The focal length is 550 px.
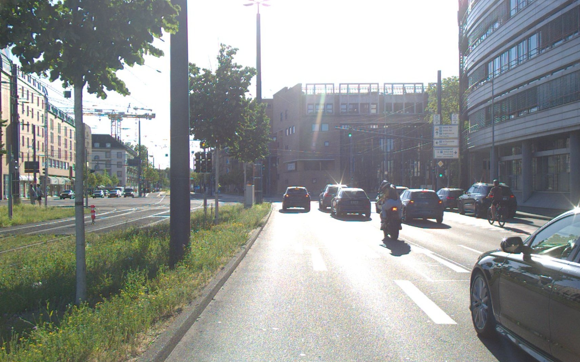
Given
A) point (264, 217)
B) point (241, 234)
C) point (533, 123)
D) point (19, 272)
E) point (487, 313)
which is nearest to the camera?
point (487, 313)

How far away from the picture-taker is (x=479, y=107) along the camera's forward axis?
143 feet

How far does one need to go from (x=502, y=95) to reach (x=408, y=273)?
31918 millimetres

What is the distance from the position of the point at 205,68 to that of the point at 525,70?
24.9 metres

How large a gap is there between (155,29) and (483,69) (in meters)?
40.2

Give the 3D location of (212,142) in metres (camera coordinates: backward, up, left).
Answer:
(-17.36, 1.16, 2.44)

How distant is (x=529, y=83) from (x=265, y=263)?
29.4 metres

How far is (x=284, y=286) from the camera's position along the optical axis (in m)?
8.42

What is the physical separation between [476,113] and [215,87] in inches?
1251

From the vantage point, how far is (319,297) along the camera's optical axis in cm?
758

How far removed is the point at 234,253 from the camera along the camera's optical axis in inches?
444

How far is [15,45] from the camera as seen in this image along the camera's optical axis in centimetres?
588

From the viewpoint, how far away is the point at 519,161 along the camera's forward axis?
39.0m

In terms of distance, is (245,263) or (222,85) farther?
(222,85)

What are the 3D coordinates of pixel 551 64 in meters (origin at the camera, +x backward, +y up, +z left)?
(-31.28, 6.40, -15.12)

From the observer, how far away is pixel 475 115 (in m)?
45.0

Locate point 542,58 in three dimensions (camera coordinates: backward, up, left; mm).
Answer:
(-32218, 6963, -15054)

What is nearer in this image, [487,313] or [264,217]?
[487,313]

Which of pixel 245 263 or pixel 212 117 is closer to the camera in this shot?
pixel 245 263

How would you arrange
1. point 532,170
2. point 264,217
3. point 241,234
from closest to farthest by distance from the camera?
point 241,234 → point 264,217 → point 532,170

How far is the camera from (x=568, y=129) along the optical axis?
97.4ft

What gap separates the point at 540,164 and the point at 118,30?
34959 millimetres

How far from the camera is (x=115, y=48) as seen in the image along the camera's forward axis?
20.7ft
